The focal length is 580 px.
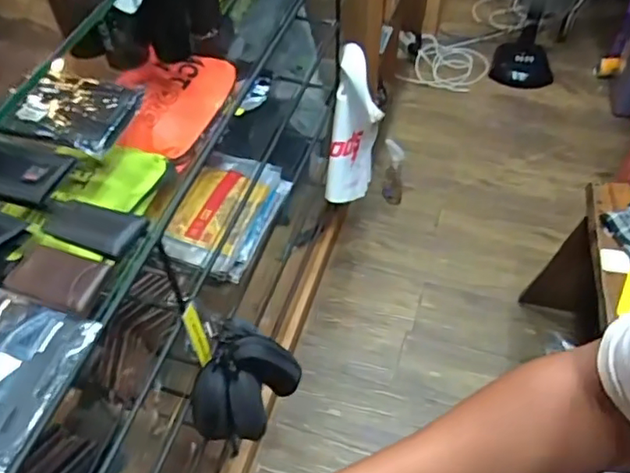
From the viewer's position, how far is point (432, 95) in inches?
90.24

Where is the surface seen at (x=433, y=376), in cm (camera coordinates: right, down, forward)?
(31.3, 37.4, 152.4)

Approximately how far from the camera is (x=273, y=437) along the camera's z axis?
1417 mm

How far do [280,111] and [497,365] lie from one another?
0.91 metres

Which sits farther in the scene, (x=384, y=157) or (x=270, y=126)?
(x=384, y=157)

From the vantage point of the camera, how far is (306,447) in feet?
4.62

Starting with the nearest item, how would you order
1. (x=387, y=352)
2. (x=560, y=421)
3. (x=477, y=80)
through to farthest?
1. (x=560, y=421)
2. (x=387, y=352)
3. (x=477, y=80)

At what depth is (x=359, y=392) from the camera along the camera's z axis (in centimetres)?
150.2

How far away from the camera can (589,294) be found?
5.109 ft

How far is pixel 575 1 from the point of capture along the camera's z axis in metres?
2.31

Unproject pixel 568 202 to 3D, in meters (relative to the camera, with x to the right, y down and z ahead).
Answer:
(0.816, -0.104, 1.907)

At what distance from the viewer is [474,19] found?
2657mm

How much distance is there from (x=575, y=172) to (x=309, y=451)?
50.82 inches

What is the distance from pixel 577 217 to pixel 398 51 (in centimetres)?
94.9

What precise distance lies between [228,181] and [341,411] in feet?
2.28

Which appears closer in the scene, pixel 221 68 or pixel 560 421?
pixel 560 421

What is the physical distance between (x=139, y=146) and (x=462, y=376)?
1.02 m

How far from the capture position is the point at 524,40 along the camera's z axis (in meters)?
2.40

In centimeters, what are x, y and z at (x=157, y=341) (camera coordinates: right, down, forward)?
(-27.0, 18.0, 97.2)

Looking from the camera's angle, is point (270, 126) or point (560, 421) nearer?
point (560, 421)

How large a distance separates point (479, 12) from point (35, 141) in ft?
7.71

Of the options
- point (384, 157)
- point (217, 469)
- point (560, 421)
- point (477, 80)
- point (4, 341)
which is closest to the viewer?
point (560, 421)

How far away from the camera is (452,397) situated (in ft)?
4.88
